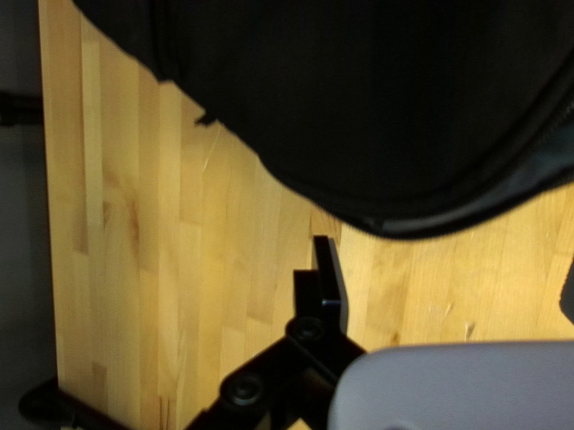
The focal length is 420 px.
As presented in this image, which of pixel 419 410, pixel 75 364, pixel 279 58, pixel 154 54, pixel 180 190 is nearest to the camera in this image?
pixel 419 410

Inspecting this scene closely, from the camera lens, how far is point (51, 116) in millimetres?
491

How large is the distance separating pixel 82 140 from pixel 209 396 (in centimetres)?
31.4

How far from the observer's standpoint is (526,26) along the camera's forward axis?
0.151 metres

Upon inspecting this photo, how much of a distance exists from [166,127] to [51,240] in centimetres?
24.7

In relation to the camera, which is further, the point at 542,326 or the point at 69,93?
the point at 69,93

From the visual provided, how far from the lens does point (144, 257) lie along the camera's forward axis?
451 millimetres

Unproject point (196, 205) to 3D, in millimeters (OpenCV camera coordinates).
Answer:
(-87, -9, 405)

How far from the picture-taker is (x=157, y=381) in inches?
18.54

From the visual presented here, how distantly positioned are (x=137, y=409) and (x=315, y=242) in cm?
46.2

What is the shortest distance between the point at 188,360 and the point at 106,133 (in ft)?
0.850

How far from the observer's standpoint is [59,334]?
0.551m

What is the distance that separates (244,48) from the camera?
226 mm

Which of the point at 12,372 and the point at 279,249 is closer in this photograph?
the point at 279,249

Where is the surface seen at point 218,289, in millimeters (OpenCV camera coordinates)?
(-67, 73, 408)

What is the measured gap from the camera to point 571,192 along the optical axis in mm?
262

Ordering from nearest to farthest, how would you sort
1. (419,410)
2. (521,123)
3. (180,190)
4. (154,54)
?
(419,410)
(521,123)
(154,54)
(180,190)

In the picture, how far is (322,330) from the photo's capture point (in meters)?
0.105

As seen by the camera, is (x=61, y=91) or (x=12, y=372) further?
(x=12, y=372)

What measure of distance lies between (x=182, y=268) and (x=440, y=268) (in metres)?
0.249

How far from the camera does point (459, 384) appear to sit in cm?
7.3

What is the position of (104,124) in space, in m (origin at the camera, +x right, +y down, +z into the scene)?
(-0.196, -0.097, 0.450)

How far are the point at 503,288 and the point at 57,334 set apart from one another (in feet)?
1.765
